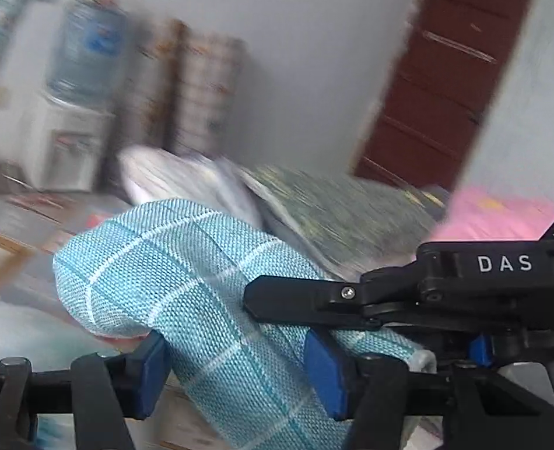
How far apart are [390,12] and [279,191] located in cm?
238.8

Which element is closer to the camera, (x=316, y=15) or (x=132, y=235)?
(x=132, y=235)

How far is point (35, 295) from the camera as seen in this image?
41.8cm

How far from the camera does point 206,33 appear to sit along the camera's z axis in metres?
1.796

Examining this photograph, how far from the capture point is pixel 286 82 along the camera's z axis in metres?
2.356

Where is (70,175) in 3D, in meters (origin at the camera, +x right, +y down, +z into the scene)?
(-0.826, -0.204, 1.608)

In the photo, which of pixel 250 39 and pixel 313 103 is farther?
pixel 313 103

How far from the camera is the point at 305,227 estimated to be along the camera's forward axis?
0.712 meters

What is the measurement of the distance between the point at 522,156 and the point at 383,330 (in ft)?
8.694

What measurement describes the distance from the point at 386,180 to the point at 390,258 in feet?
7.513

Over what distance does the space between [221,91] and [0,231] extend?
5.105 ft

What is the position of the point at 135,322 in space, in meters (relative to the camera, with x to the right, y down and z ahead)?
(-0.048, 0.034, 0.142)

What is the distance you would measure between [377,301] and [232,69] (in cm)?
192.6

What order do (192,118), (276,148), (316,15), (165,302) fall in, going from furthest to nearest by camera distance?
(276,148)
(316,15)
(192,118)
(165,302)

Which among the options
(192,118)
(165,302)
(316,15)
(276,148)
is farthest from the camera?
(276,148)

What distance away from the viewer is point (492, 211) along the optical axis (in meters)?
0.787

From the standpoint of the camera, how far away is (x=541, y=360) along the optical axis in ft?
0.512

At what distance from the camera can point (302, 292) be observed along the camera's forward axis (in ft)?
0.486

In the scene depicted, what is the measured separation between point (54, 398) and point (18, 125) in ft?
6.174

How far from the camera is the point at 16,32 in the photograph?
4.545ft

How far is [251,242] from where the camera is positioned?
0.168 metres

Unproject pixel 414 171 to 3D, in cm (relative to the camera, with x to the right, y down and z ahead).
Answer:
(93.0, -36.3, 284.1)

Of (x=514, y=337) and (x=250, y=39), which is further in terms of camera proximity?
(x=250, y=39)
